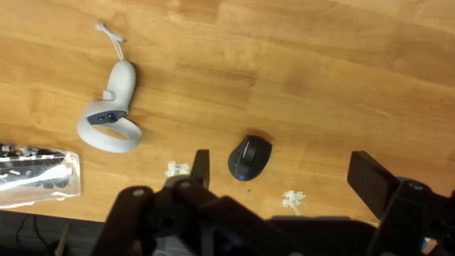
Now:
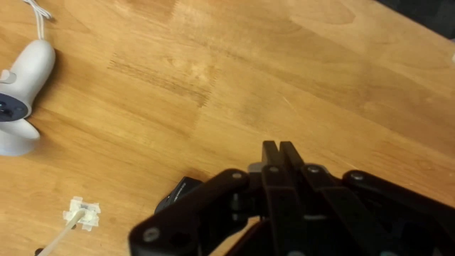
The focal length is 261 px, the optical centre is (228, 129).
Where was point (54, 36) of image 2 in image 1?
[128, 52]
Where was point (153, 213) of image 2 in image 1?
[226, 165]
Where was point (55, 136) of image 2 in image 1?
[147, 125]
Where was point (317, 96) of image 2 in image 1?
[351, 61]
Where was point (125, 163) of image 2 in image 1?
[200, 135]
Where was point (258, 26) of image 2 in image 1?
[295, 10]
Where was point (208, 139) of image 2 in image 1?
[260, 110]
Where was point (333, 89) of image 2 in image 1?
[366, 52]
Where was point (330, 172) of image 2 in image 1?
[361, 119]
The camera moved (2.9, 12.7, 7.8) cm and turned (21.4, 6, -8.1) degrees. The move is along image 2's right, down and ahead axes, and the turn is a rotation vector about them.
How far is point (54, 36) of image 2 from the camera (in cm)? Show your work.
Match in image 1: (128, 52)
Lens distortion: small
Without the rotation = (128, 52) rotated by (-21.4, -6, 8.1) degrees = (106, 135)
Shift in y = 135 - 36 = 99 px
Pixels from centre = 135 - 129 = 6 px
Depth = (focal length × move down - pixels from centre × move ahead) / shift = (261 × 12.7 - 6 × 7.8) / 99 = (3314.7 - 46.8) / 99 = 3267.9 / 99 = 33.0 cm
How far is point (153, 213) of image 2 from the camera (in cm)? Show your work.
Match in image 1: (226, 165)
Lens distortion: small
Without the rotation = (226, 165) rotated by (-21.4, -6, 8.1) degrees = (183, 273)
Shift in y = 273 - 213 = 60 px
Pixels from centre = 273 - 129 = 144 px
Depth = (focal length × move down - pixels from centre × move ahead) / shift = (261 × 12.7 - 144 × 7.8) / 60 = (3314.7 - 1123.2) / 60 = 2191.5 / 60 = 36.5 cm
